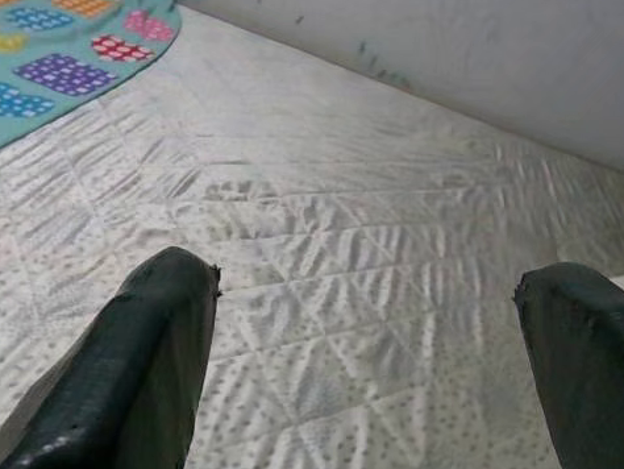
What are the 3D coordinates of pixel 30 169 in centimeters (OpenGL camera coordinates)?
(-39.3, 9.1, -76.1)

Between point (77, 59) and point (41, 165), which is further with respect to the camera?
point (77, 59)

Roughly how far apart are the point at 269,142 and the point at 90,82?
1.136ft

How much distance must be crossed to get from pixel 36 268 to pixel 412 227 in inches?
22.76

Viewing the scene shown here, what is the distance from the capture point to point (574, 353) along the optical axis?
80 millimetres

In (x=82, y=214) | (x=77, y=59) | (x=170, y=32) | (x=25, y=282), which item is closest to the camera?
(x=25, y=282)

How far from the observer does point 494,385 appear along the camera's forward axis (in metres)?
0.678

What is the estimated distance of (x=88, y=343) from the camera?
67 mm

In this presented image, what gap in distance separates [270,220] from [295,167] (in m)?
0.183

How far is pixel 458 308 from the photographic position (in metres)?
0.781

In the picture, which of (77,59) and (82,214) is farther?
(77,59)

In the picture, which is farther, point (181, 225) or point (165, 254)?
point (181, 225)

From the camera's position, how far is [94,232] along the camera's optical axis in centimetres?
69.5

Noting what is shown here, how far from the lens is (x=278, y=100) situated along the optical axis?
1187mm

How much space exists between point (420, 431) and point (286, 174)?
1.676 feet

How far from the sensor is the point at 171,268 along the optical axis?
0.086 meters

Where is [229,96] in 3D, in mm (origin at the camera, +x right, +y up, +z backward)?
(-172, 286, -1133)

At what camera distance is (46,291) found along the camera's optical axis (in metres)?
0.598

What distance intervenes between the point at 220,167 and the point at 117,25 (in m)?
0.570

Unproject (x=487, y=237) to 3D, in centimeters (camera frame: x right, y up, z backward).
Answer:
(31.9, -0.6, -97.1)

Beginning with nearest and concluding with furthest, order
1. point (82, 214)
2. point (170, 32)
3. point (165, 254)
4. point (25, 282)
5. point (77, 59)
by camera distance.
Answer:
point (165, 254) → point (25, 282) → point (82, 214) → point (77, 59) → point (170, 32)

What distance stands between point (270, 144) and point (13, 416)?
3.214 feet

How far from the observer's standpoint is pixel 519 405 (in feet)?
2.176
